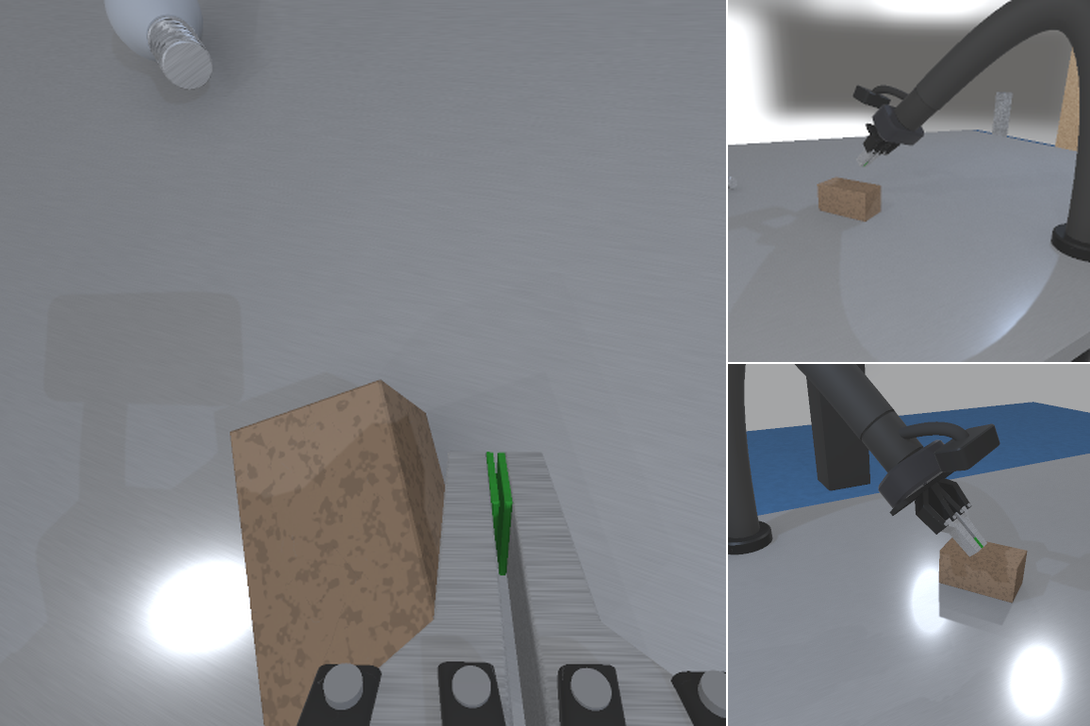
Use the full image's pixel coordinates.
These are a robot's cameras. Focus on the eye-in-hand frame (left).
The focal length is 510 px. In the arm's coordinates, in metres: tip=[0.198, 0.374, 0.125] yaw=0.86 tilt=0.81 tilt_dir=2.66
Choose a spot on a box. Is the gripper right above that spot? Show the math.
Box: at (336, 536)
Where the gripper would land if it went straight down: (525, 501)
Offset right in the image ≈ -0.049 m
Offset up in the image ≈ -0.012 m
Image right, in the arm's axes = (cos(yaw), sin(yaw)) = (cos(0.86), sin(0.86)) = (0.652, 0.758)
Image up, in the arm's axes = (-sin(yaw), cos(yaw)) = (-0.758, 0.652)
Move = offset right × image right + offset up × image up = -0.049 × (0.652, 0.758) + (-0.012) × (-0.758, 0.652) = (-0.023, -0.045) m
Target = tip + move = (0.198, 0.374) + (-0.023, -0.045) = (0.175, 0.329) m
Distance to move = √((-0.023)² + (-0.045)²) = 0.051 m
Lined up (within 0.02 m)? 0.051 ≥ 0.02, so no
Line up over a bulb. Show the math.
Bulb: at (165, 36)
Where the gripper would land if it went straight down: (525, 501)
Offset right in the image ≈ -0.169 m
Offset up in the image ≈ 0.225 m
Image right, in the arm's axes = (cos(yaw), sin(yaw)) = (cos(0.86), sin(0.86)) = (0.652, 0.758)
Image up, in the arm's axes = (-sin(yaw), cos(yaw)) = (-0.758, 0.652)
Move = offset right × image right + offset up × image up = -0.169 × (0.652, 0.758) + 0.225 × (-0.758, 0.652) = (-0.281, 0.019) m
Target = tip + move = (0.198, 0.374) + (-0.281, 0.019) = (-0.083, 0.393) m
Distance to move = √((-0.281)² + 0.019²) = 0.282 m
Already lined up (within 0.02 m)? 0.282 ≥ 0.02, so no
